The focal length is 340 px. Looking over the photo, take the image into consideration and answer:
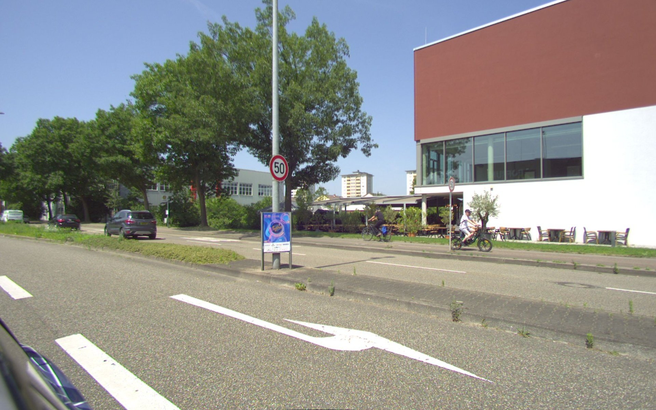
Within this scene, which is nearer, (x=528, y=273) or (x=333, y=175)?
(x=528, y=273)

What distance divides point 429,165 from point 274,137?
49.4ft

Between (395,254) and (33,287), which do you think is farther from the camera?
(395,254)

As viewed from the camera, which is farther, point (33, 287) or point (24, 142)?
point (24, 142)

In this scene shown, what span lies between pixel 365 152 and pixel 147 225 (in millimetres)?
13823

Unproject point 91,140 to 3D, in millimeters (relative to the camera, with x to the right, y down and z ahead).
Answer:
(-23929, -6398, 35227)

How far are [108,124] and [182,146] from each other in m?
15.0

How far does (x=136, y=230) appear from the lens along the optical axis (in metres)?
17.4

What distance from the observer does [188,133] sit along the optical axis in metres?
22.7

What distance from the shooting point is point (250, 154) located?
29549 mm

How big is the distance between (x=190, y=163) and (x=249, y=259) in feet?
75.4

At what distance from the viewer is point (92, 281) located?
7305mm

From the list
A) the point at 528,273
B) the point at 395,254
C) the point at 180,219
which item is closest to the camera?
the point at 528,273

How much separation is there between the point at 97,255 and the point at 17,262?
2.09 m

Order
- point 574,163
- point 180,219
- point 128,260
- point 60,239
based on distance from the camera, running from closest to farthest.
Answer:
point 128,260, point 60,239, point 574,163, point 180,219

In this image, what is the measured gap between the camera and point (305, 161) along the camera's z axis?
80.3 feet

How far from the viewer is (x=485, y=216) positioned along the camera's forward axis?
2310 centimetres

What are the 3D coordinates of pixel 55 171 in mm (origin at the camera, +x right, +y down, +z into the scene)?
(-39359, -4667, 50089)

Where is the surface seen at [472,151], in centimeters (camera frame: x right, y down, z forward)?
(1040, -357, 2370)

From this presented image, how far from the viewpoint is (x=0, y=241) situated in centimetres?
1894

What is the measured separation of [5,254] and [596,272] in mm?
20148

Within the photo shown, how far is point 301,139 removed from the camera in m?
24.7

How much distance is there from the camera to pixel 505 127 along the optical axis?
882 inches
